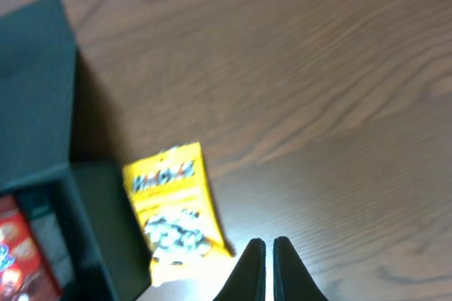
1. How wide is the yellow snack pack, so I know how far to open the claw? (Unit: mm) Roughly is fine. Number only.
96
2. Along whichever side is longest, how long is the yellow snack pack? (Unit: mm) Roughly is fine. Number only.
170
